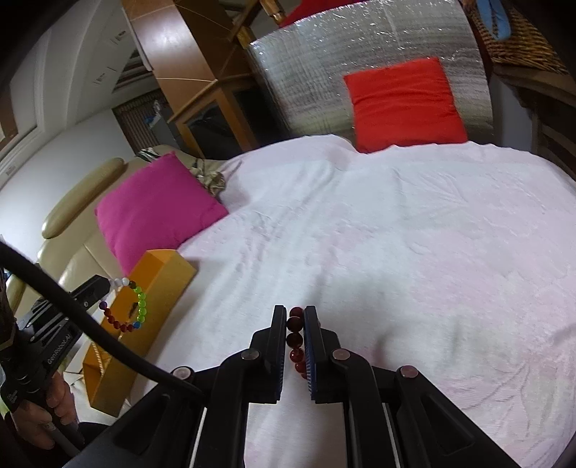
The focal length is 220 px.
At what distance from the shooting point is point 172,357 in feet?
0.899

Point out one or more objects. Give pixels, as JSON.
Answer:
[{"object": "multicolor bracelet", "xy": [126, 306]}]

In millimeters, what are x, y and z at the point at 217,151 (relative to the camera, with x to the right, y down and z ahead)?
(-385, -529, 1017)

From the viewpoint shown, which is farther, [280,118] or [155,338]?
[280,118]

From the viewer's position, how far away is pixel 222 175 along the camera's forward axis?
26.81 inches

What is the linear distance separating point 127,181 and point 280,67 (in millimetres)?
804

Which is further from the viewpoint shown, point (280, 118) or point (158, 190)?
point (280, 118)

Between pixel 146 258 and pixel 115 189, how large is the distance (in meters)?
0.337

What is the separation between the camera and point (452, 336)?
15.1 cm

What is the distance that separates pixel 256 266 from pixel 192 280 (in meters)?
0.148

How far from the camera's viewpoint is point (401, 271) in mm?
229

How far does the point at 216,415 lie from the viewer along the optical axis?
47 millimetres

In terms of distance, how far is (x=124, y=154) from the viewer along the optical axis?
3.056 m

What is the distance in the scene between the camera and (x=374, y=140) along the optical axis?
62.9 centimetres

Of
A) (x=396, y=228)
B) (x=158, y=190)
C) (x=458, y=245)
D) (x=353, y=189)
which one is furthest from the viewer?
(x=158, y=190)

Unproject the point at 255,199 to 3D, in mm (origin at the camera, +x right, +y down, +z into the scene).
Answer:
(-109, -162, 651)

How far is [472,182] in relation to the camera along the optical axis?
28.4 centimetres

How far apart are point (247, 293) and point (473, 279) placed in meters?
0.300
